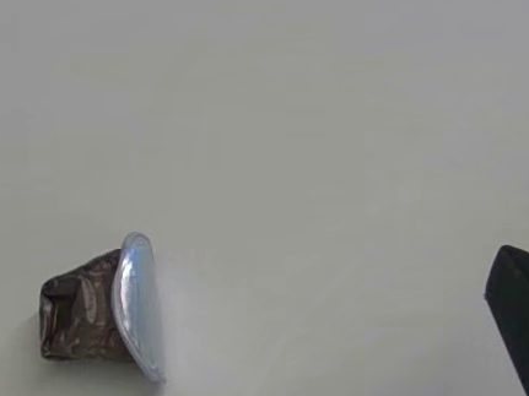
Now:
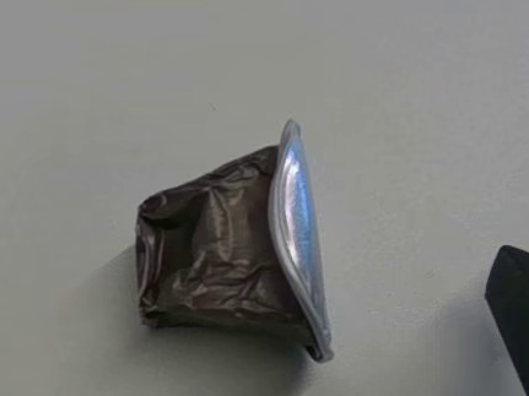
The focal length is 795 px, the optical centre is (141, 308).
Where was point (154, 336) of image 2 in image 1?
[56, 366]
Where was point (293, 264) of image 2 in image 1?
[126, 330]
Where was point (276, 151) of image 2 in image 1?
[120, 253]
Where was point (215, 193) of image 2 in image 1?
[85, 279]
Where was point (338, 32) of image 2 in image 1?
[188, 157]
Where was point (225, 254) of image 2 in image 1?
[91, 319]
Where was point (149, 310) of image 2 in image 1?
[46, 354]
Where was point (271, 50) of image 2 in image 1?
[141, 173]
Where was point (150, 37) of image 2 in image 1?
[58, 167]
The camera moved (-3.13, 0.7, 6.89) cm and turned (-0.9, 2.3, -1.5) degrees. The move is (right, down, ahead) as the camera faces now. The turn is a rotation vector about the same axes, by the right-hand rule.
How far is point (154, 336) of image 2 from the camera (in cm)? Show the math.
In image 1: (56, 366)
Lens distortion: small
With the camera's turn undone = (56, 366) rotated by (0.9, -2.3, 1.5) degrees = (22, 351)
Disparity in x = 22 - 154 = -132 px
Pixels from centre = 22 - 141 = -119 px
Depth = (focal length * move right - pixels from centre * move ahead) / disparity = (795 * (-3.13) - (-119) * 6.89) / (-132) = (-2488.35 - (-819.91)) / (-132) = -1668.44 / (-132) = 12.6 cm
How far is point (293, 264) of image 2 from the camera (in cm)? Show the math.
In image 1: (126, 330)
Lens distortion: small
With the camera's turn undone = (126, 330) rotated by (0.9, -2.3, 1.5) degrees = (94, 317)
Disparity in x = 94 - 293 = -199 px
Pixels from centre = 94 - 141 = -47 px
Depth = (focal length * move right - pixels from centre * move ahead) / disparity = (795 * (-3.13) - (-47) * 6.89) / (-199) = (-2488.35 - (-323.83)) / (-199) = -2164.52 / (-199) = 10.9 cm
